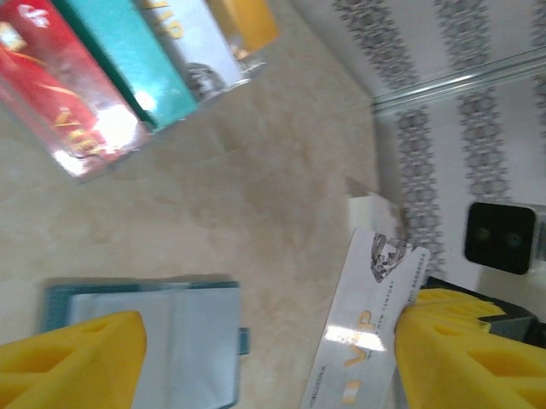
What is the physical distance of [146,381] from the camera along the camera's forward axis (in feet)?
0.705

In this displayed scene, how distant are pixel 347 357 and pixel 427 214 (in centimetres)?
68.3

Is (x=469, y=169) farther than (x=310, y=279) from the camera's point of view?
Yes

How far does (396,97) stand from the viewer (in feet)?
2.612

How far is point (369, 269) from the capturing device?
0.149 meters

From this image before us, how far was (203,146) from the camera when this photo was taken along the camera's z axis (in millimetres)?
301

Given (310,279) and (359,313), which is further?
(310,279)

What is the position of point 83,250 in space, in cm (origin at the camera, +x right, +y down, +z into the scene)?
(-11.3, 2.6, 20.4)

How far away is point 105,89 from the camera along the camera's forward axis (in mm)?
176

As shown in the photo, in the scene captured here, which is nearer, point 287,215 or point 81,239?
point 81,239

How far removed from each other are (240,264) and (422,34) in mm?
558

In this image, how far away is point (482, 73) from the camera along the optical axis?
69.8 cm

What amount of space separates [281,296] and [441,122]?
0.614 meters

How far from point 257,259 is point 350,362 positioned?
202 millimetres

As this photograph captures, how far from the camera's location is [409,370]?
0.085 m

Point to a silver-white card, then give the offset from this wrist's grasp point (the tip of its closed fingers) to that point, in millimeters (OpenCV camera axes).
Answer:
(367,332), offset (45, 24, 60)

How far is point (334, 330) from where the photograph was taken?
147 mm

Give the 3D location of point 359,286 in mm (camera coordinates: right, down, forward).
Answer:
(41, 35, 148)
